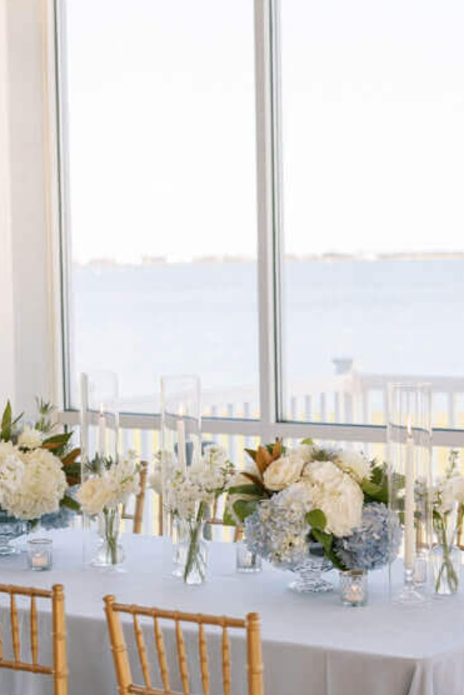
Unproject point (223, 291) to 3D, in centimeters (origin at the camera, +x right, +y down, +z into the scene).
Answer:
(-3, -22, 658)

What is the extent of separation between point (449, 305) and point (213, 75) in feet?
4.55

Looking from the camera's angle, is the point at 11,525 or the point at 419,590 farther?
the point at 11,525

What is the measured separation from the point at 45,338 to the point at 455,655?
154 inches

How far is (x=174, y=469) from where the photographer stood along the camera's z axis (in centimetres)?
398

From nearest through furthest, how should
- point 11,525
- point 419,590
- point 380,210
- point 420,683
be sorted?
1. point 420,683
2. point 419,590
3. point 11,525
4. point 380,210

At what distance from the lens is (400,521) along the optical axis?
3767 mm

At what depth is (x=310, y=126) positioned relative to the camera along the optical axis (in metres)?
6.30

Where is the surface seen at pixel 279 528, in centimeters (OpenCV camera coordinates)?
(11, 41, 373)

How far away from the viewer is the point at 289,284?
638 centimetres

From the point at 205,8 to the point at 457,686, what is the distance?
3.84 m

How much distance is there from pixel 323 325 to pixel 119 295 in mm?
1022

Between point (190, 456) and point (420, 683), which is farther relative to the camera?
point (190, 456)

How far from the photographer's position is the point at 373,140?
20.3ft

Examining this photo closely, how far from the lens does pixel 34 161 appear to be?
6938 millimetres

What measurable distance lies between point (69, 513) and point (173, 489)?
57 centimetres

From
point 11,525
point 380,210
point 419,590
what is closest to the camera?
point 419,590

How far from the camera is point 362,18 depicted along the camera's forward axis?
20.2 feet

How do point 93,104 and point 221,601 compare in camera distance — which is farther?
point 93,104

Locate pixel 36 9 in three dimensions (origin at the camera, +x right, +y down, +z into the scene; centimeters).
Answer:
(-81, -140, 689)

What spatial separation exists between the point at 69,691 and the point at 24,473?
0.68m

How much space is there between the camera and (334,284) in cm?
631

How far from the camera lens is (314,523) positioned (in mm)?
3691
